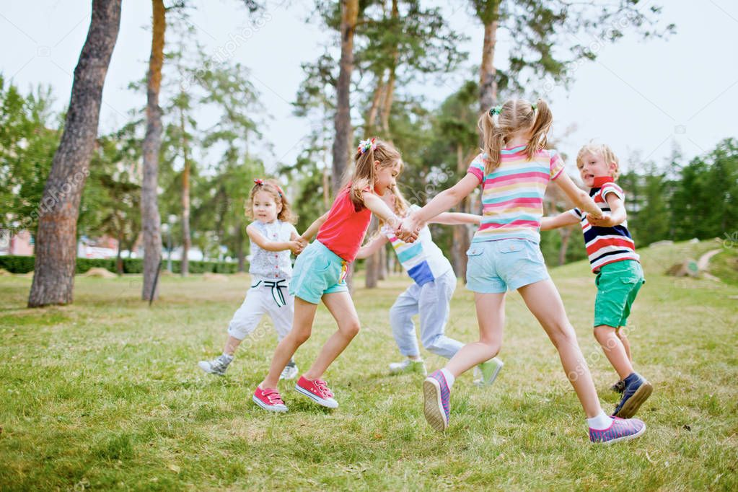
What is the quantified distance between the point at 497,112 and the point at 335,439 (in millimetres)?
2106

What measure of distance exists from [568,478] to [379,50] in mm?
13112

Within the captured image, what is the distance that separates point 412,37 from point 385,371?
1059 centimetres

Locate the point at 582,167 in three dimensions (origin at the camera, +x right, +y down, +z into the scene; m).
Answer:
(1.64, -0.60, 3.97)

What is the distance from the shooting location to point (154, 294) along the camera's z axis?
13148mm

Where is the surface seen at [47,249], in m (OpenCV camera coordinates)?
(-5.43, 0.07, 8.71)

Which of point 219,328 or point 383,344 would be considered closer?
point 383,344

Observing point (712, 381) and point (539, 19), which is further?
point (539, 19)

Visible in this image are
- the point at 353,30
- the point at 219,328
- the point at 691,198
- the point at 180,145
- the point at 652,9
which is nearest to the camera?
the point at 219,328

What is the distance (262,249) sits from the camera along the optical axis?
455cm

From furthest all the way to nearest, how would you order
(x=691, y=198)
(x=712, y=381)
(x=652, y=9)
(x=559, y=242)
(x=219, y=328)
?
(x=559, y=242) → (x=691, y=198) → (x=652, y=9) → (x=219, y=328) → (x=712, y=381)

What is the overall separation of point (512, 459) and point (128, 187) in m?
31.0

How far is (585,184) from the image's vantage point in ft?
13.4

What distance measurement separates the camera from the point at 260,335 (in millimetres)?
6840

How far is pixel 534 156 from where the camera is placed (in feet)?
9.55

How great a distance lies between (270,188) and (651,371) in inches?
158

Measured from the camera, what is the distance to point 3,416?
3072 millimetres

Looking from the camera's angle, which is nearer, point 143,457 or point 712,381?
point 143,457

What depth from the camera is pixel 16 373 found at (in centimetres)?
415

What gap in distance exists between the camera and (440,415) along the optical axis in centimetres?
275

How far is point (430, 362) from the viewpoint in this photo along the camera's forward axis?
5.40 m

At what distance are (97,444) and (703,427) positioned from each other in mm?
3550

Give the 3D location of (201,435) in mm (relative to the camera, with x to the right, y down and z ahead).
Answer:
(-946, 1071, 2920)
